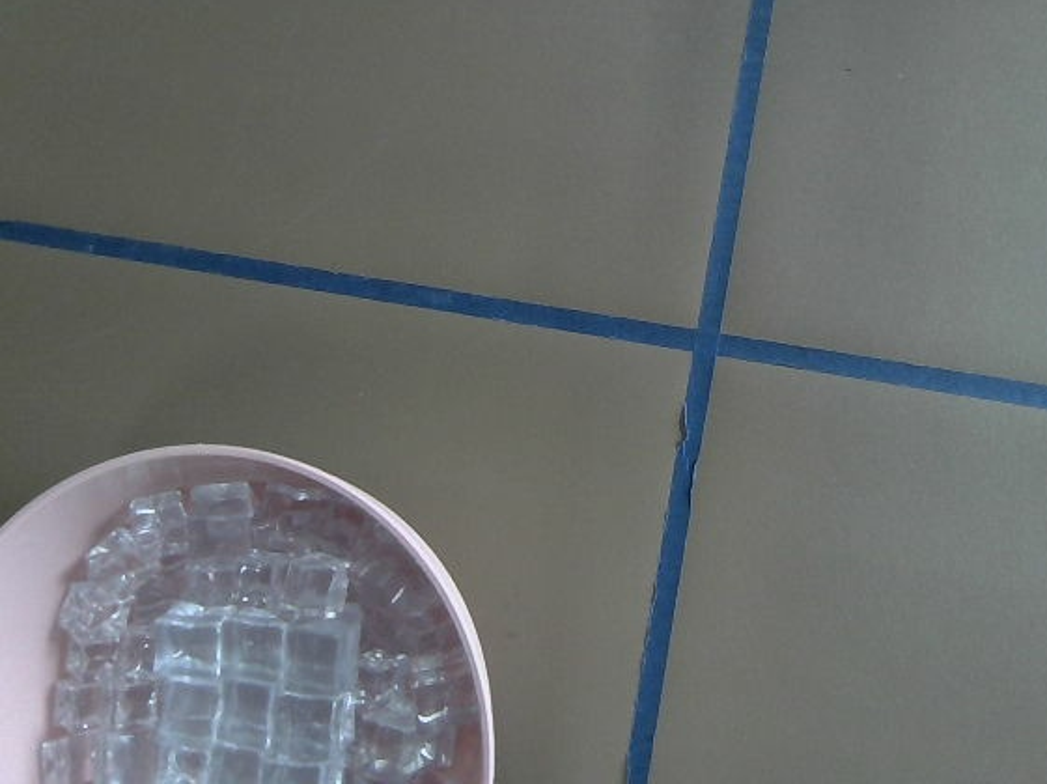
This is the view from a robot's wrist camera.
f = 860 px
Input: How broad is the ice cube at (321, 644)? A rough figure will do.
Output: The breadth of the ice cube at (321, 644) is about 27 mm.
